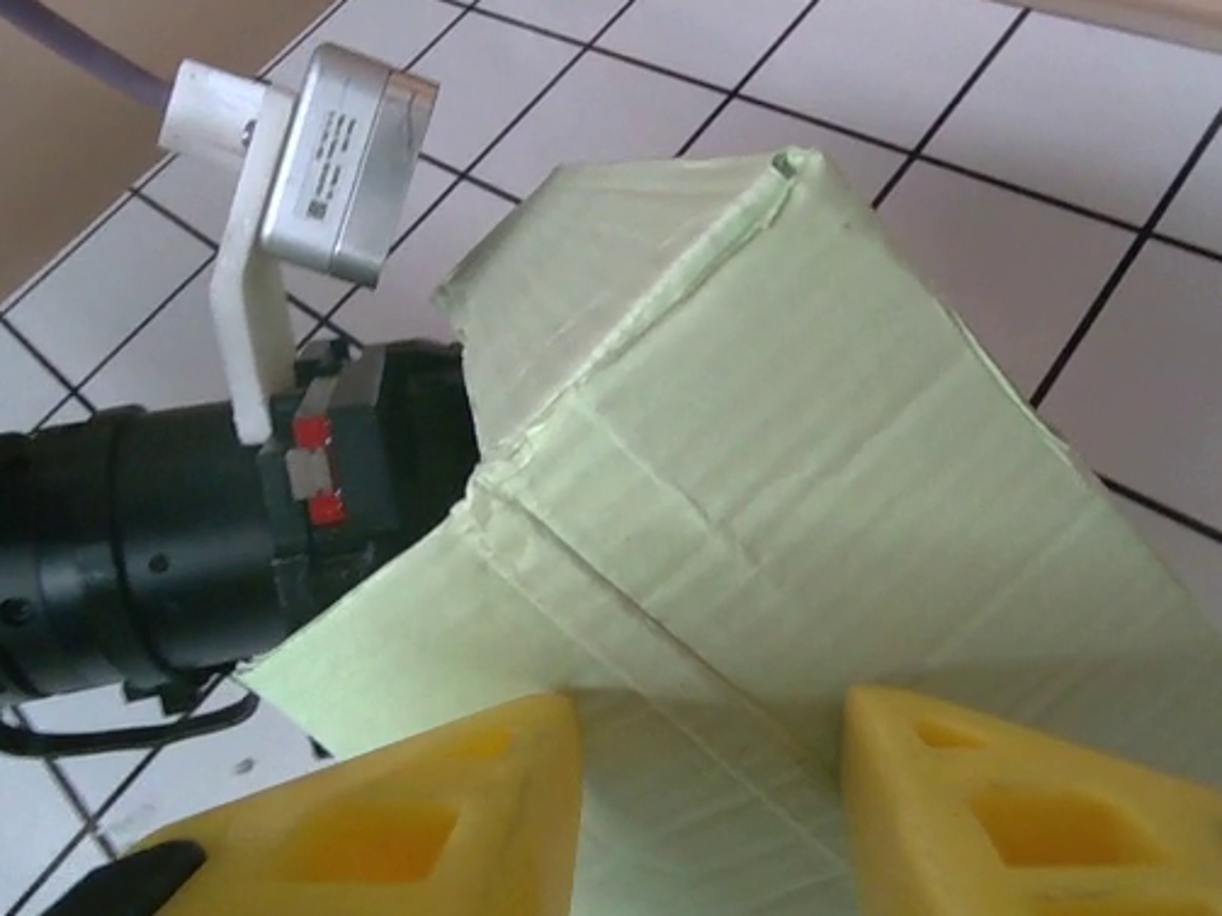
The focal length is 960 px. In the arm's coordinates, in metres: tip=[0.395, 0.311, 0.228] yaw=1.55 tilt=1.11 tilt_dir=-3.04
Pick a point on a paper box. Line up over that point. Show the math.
Paper box: pixel (764, 487)
Spot straight below the gripper: (710, 740)
Offset right in the image ≈ 0.010 m
Offset up in the image ≈ 0.016 m
Image right, in the arm's axes = (cos(yaw), sin(yaw)) = (cos(1.55), sin(1.55)) = (0.021, 1.000)
Image up, in the arm's axes = (-sin(yaw), cos(yaw)) = (-1.000, 0.021)
Move = offset right · image right + offset up · image up = 0.010 · (0.021, 1.000) + 0.016 · (-1.000, 0.021) = (-0.016, 0.010) m
Target = tip + move = (0.395, 0.311) + (-0.016, 0.010) = (0.379, 0.321) m
Length of the move = √((-0.016)² + 0.010²) = 0.019 m
Already lined up (within 0.02 m)? 0.019 < 0.02, so yes
